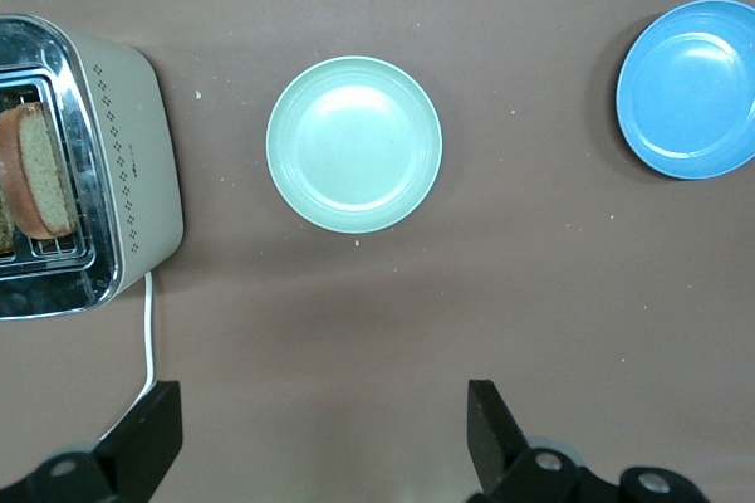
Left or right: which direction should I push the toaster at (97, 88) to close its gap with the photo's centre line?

Right

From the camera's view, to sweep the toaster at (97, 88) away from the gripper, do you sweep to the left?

Yes

